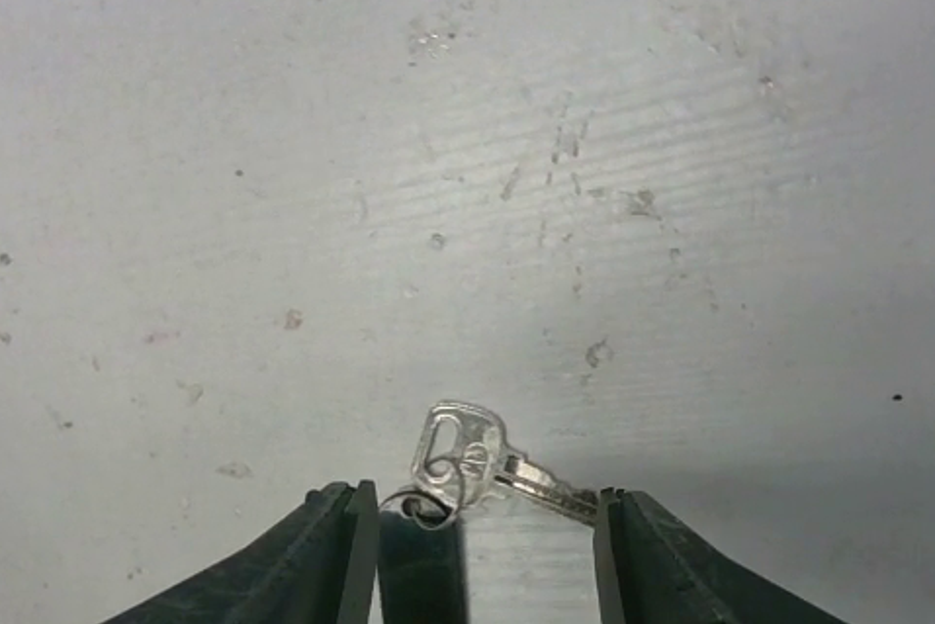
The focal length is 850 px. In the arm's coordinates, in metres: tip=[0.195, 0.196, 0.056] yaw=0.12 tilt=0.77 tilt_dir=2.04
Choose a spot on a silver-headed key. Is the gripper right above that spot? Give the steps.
Silver-headed key: pixel (474, 466)
Spot straight below the gripper: (555, 440)
Gap right in the picture ~ -0.020 m
Gap up in the picture ~ -0.008 m
Picture right, in the arm's axes = (cos(yaw), sin(yaw)) = (cos(0.12), sin(0.12)) = (0.993, 0.120)
Picture up, in the arm's axes = (-sin(yaw), cos(yaw)) = (-0.120, 0.993)
Move = gap right * picture right + gap up * picture up = -0.020 * (0.993, 0.120) + (-0.008) * (-0.120, 0.993) = (-0.019, -0.010) m
Goal = tip + move = (0.195, 0.196) + (-0.019, -0.010) = (0.176, 0.186) m
Distance to move = sqrt((-0.019)**2 + (-0.010)**2) = 0.021 m
Lined up (within 0.02 m)? 0.021 >= 0.02, so no
